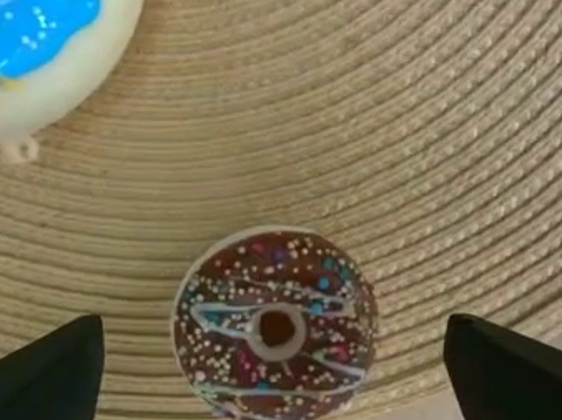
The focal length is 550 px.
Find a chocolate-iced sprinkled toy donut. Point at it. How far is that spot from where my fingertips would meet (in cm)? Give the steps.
Where the fingertips would meet: at (290, 345), depth: about 10.9 cm
Chocolate-iced sprinkled toy donut: at (275, 311), depth: about 12.0 cm
Forward = object depth - fingertip depth = 12.0 - 10.9 = 1.1 cm
Right of the fingertips: about -0.2 cm
Down from the fingertips: about -0.6 cm
Distance = sqrt(forward^2 + right^2 + down^2) = sqrt(1.1^2 + (-0.2)^2 + (-0.6)^2) = 1.3 cm
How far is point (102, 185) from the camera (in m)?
0.134
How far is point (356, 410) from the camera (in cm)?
14.0
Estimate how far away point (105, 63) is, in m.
0.113
